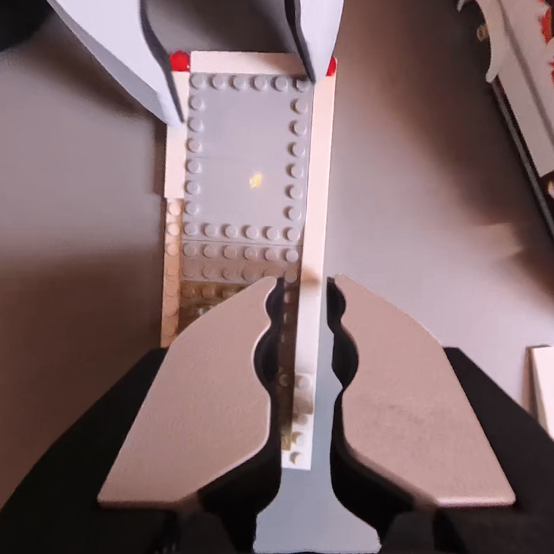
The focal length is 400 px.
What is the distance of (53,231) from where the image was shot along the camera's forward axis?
179mm

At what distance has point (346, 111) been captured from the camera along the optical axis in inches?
6.37

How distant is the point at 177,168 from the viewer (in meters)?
0.167

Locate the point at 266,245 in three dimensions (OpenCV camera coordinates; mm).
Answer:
(-3, -11, 161)

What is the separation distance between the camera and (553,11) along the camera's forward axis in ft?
0.358

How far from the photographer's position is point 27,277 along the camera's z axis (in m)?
0.180

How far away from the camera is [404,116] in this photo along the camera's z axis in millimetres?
158

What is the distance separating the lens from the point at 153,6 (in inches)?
6.89

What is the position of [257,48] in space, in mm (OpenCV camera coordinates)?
(-6, -90, 168)

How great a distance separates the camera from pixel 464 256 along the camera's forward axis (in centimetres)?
15.3

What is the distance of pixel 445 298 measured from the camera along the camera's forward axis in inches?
6.03

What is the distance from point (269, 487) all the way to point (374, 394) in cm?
2.7

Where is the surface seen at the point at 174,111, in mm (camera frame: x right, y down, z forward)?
(-35, -57, 151)
